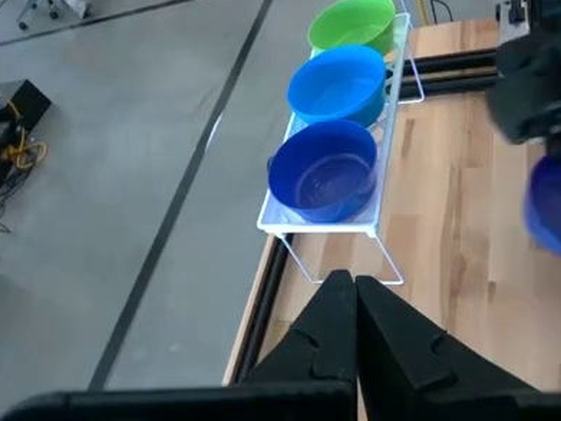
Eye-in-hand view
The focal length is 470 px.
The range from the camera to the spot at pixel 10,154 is 3007 mm.
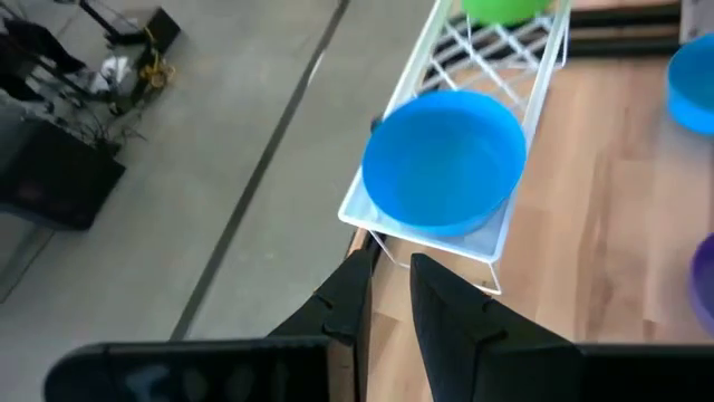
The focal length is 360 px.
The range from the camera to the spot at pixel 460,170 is 271 mm.
